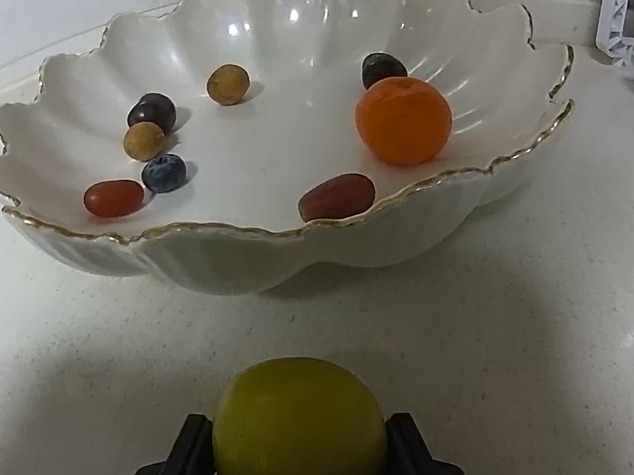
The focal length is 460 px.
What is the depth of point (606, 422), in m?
0.128
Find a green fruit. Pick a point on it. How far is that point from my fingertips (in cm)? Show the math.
Where the fingertips would meet: pixel (302, 428), depth ≈ 12.9 cm
Green fruit: pixel (299, 444), depth ≈ 9.7 cm
Forward = object depth - fingertip depth = 9.7 - 12.9 = -3.2 cm
Right of the fingertips ≈ -0.1 cm
Down from the fingertips ≈ -0.5 cm
Straight-line distance = √(forward² + right² + down²) = √((-3.2)² + (-0.1)² + (-0.5)²) = 3.2 cm
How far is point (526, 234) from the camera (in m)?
0.184
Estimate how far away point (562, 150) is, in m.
0.221
